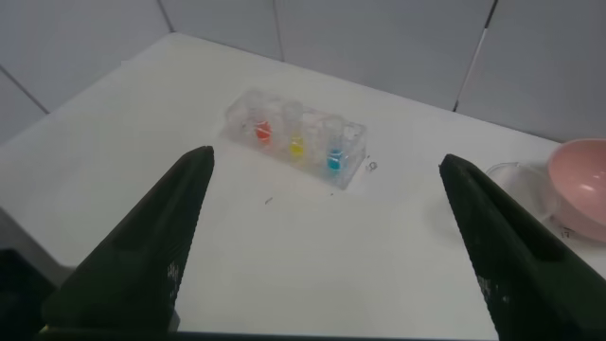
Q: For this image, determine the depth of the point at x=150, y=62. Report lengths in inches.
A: Approximately 32.0 in
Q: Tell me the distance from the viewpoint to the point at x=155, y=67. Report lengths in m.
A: Approximately 0.796 m
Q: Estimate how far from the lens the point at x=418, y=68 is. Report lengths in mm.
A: Approximately 558 mm
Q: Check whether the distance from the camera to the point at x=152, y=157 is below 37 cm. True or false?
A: False
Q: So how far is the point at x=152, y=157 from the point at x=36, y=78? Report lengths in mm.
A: Approximately 356 mm
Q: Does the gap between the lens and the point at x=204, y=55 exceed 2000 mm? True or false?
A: False
